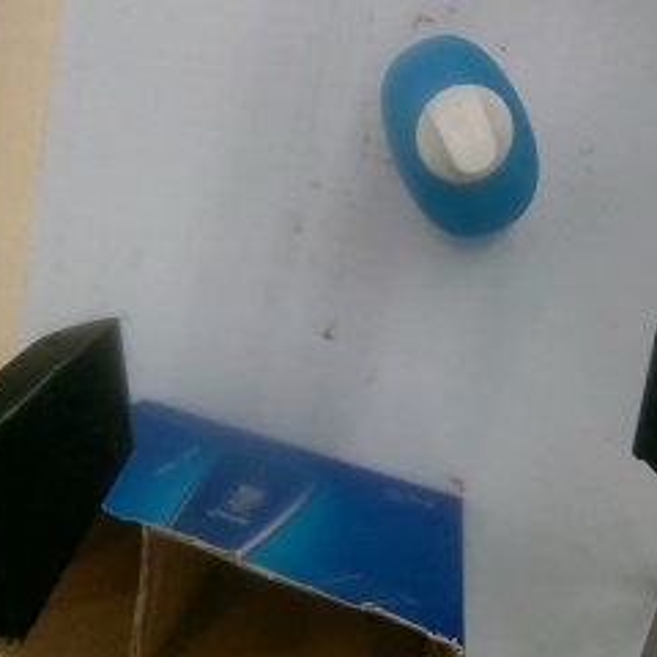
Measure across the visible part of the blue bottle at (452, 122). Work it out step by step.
Actual size ~ 8.0 cm
Edges: (414, 46), (504, 225)
Size in the image = sqrt((504 - 414)**2 + (225 - 46)**2) = 200 px
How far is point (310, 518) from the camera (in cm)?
32.6
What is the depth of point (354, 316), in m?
0.412
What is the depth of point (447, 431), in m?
0.408
